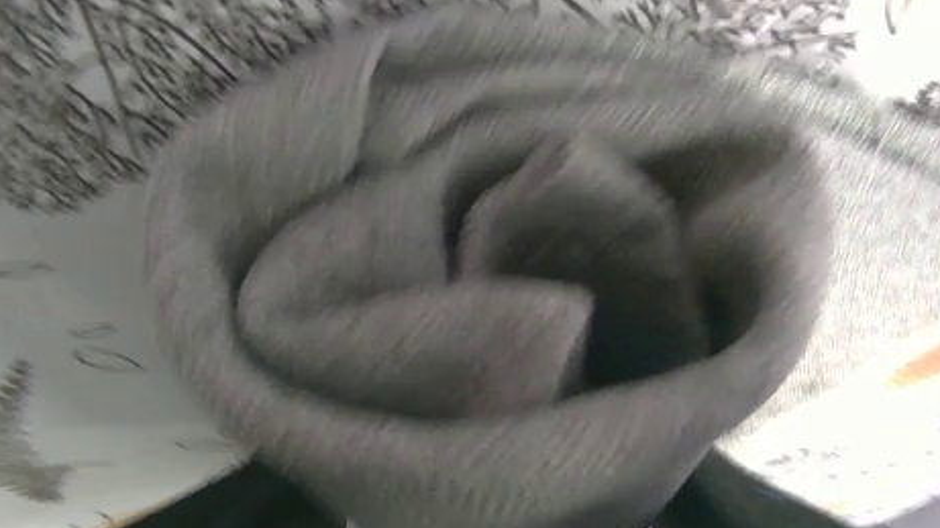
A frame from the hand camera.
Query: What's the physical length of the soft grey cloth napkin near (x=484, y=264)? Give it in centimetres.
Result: 7.8
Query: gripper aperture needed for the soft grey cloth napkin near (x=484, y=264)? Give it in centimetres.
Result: 5.4
